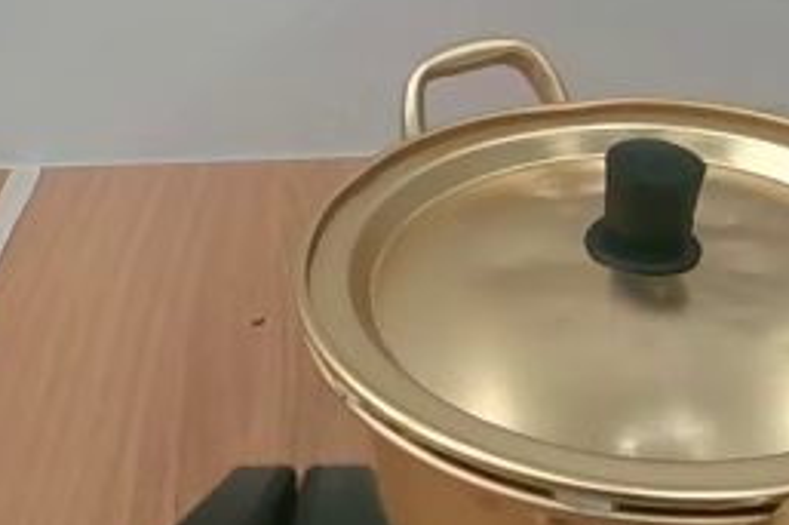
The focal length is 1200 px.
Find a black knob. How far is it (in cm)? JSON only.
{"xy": [643, 237], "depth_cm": 27.7}
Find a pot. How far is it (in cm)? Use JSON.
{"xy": [664, 354], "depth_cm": 25.7}
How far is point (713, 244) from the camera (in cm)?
29.2
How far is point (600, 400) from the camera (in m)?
0.25
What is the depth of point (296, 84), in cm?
48.4
